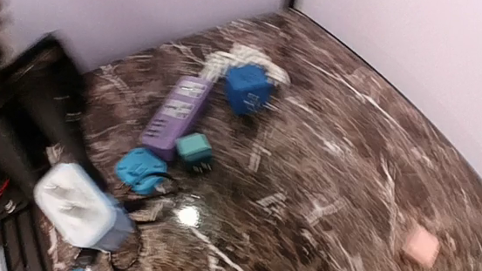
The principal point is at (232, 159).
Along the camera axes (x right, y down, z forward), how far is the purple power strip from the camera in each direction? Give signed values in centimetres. [-8.7, -6.2, 45.1]
